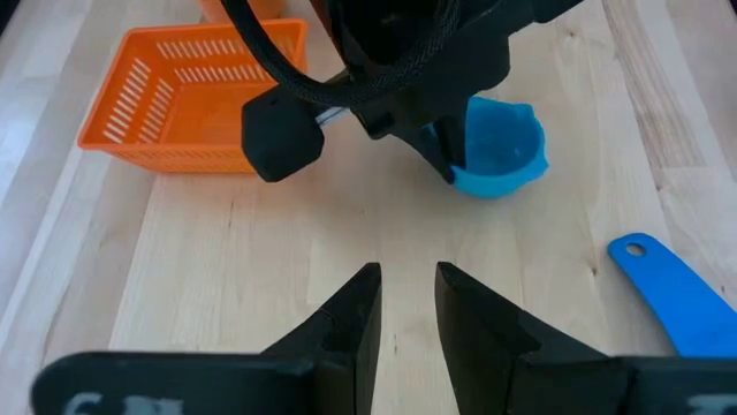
The light blue cup is the target. Which way does the orange basket seen at (185, 75) have to move in the image to reach it, right or left? right
do the fingertips overshoot the light blue cup when the gripper goes 28cm forward? (yes/no) yes
Would the gripper fingertips overshoot the orange basket seen at (185, 75) given a forward move of 50cm? (yes/no) yes
